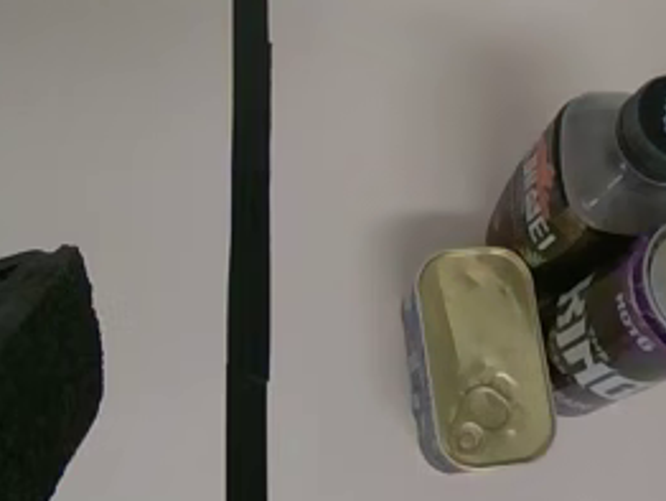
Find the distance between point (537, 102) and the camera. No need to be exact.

Approximately 55 centimetres

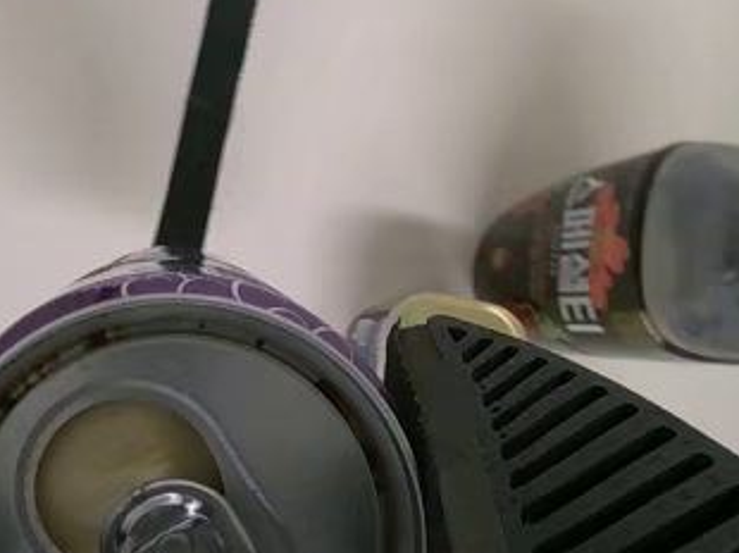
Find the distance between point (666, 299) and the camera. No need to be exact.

Approximately 28 centimetres

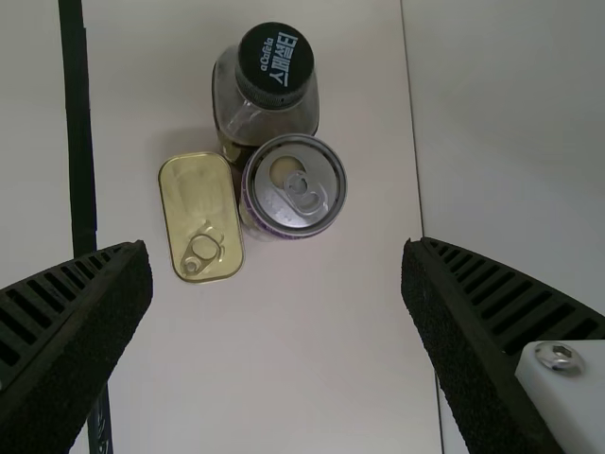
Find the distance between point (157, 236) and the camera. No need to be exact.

Approximately 32 centimetres

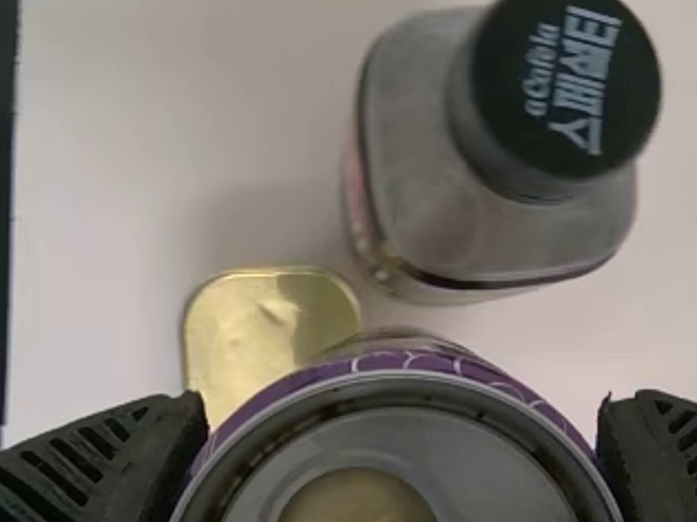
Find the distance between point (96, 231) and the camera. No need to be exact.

Approximately 31 centimetres

